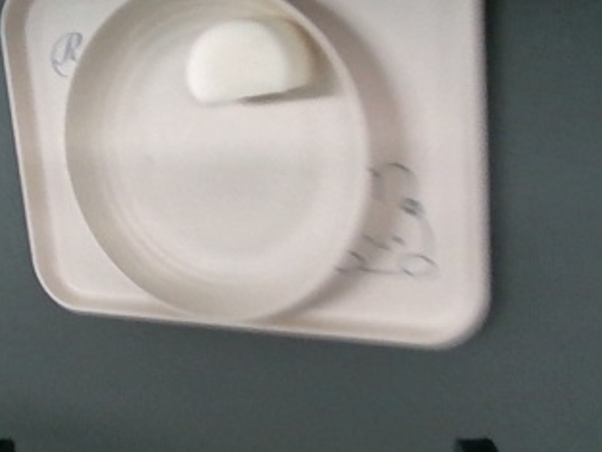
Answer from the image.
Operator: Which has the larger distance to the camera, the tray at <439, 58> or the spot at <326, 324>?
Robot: spot at <326, 324>
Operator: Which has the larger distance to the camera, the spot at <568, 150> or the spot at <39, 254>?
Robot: spot at <39, 254>
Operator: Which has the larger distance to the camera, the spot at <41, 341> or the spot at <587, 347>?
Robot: spot at <41, 341>
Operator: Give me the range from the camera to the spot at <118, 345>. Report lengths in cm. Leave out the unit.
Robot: 50.6
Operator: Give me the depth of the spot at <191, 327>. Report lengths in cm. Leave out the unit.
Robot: 48.0
